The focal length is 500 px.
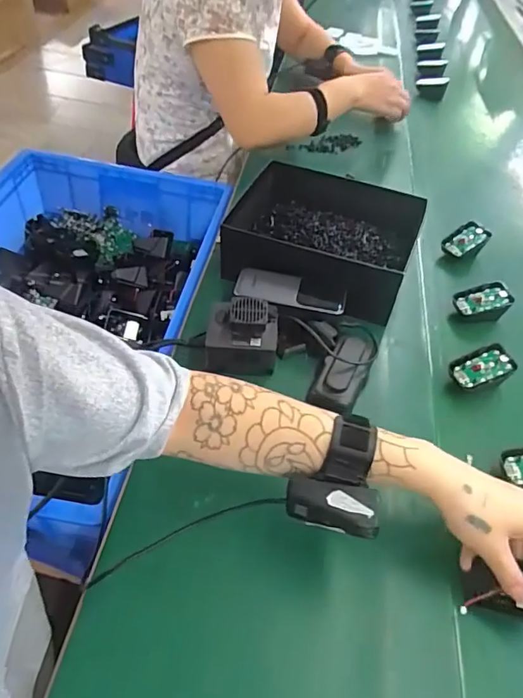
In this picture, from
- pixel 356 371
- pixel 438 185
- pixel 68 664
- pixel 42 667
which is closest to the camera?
pixel 68 664

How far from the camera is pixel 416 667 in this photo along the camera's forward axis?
1.258 feet

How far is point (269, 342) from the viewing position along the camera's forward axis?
0.56 m

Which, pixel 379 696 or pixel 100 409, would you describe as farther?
pixel 379 696

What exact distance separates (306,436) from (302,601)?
14.0 cm

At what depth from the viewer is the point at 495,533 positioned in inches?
14.98

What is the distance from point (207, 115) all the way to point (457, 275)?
55.9 centimetres

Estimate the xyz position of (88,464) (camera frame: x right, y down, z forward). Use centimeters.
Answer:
(-11.9, 7.9, 34.2)

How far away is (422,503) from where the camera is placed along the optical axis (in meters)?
0.47

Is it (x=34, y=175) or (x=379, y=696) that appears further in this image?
(x=34, y=175)

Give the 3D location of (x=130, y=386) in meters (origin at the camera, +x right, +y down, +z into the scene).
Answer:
(-0.087, 0.025, 0.329)

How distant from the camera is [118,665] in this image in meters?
0.37

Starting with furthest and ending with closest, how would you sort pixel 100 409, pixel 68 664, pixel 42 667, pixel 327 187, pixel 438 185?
pixel 438 185
pixel 327 187
pixel 42 667
pixel 68 664
pixel 100 409

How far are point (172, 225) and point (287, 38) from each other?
64.8 cm

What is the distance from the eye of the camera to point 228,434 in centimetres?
38.6

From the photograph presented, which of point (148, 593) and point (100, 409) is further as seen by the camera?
point (148, 593)

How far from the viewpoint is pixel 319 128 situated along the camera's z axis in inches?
34.43

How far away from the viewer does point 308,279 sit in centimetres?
62.2

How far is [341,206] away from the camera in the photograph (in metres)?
0.73

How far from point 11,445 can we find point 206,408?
14.4 centimetres

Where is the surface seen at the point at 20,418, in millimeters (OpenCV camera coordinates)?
(-126, 37, 261)

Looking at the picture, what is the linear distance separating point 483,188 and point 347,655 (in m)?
1.26

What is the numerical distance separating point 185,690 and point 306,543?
0.463 ft
